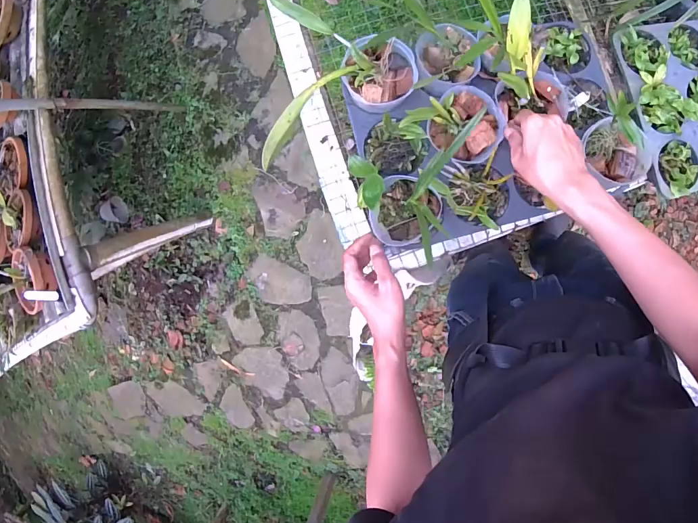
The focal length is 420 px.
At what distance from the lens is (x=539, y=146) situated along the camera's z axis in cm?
40.9

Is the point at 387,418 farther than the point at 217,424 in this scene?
No

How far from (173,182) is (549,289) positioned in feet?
4.428

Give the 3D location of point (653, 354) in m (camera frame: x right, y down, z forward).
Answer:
(0.301, 0.097, 0.331)

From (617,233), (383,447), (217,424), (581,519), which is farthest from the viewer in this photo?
(217,424)

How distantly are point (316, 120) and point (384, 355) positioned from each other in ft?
1.275

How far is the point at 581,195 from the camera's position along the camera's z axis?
1.229ft

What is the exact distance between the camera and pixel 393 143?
0.588 meters

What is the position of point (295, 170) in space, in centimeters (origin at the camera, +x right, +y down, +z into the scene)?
(-17.9, -28.9, 132.5)

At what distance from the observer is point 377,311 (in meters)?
0.525

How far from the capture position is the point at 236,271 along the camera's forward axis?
57.87 inches

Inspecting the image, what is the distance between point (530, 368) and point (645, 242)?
172mm

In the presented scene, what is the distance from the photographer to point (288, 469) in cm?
164.6

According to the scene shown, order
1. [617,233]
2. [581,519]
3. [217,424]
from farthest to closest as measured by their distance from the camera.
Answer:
[217,424] → [617,233] → [581,519]

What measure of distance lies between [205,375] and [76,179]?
93.7cm

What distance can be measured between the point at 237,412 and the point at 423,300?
3.002ft

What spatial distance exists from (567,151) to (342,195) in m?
0.368

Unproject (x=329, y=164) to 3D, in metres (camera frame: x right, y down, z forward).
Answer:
(-0.035, -0.156, 0.666)

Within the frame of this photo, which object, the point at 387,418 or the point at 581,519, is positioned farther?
the point at 387,418

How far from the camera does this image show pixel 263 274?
144.2 centimetres

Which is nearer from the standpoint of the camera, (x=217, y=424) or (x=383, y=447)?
(x=383, y=447)

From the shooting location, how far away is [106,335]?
1699 millimetres

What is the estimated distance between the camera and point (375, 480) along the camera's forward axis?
448 millimetres
